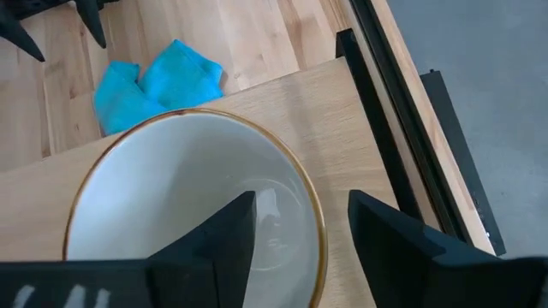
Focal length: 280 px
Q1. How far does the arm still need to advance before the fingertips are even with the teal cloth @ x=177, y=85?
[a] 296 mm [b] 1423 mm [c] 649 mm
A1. a

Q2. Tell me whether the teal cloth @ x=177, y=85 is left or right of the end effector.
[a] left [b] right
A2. a

